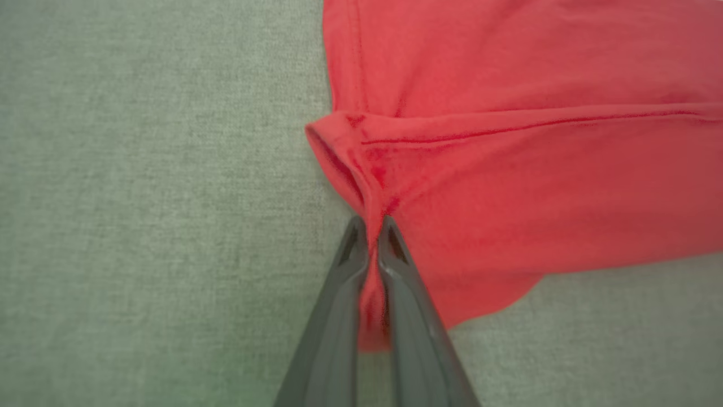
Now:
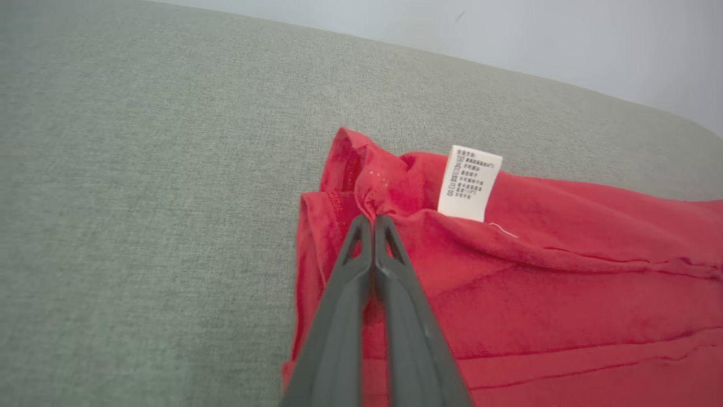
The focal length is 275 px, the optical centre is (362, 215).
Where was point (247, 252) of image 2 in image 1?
[265, 109]
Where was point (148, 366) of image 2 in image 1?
[174, 219]
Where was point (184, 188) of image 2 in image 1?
[189, 50]
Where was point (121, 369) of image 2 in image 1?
[147, 222]
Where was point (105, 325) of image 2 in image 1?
[125, 183]
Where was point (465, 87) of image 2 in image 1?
out of view
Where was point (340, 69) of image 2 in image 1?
out of view
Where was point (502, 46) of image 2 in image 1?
out of view
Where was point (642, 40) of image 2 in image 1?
out of view
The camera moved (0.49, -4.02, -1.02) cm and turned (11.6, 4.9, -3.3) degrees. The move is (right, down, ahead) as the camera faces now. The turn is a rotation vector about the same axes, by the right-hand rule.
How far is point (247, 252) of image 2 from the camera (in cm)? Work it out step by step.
Match in image 1: (265, 109)
Lens distortion: small
With the camera's turn undone = (265, 109) rotated by (-11.6, -4.9, 3.3) degrees = (249, 161)
Shift in y = 161 - 252 = -91 px
Pixels from centre = 161 - 215 = -54 px
Depth = (focal length * move down - pixels from centre * move ahead) / shift = (275 * (-4.02) - (-54) * (-1.02)) / (-91) = (-1105.5 - 55.08) / (-91) = -1160.58 / (-91) = 12.8 cm
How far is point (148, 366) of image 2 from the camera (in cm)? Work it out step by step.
Match in image 1: (174, 219)
Lens distortion: too large to triangulate
Estimated depth ~ 9.7 cm
